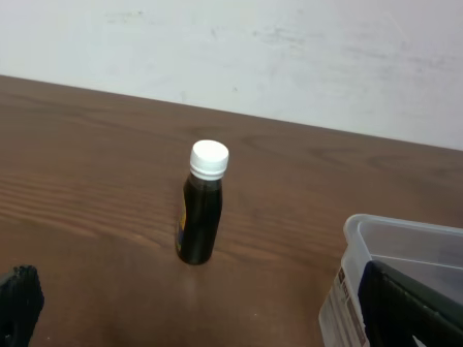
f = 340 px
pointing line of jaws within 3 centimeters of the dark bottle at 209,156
No.
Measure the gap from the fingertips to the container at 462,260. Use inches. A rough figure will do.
10 inches.
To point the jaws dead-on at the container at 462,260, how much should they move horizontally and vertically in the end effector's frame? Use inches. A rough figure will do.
Right 8 inches / down 4 inches.
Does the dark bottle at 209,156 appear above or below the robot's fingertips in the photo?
Above.
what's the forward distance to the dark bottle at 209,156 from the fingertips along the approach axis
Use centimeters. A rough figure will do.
16 centimeters.
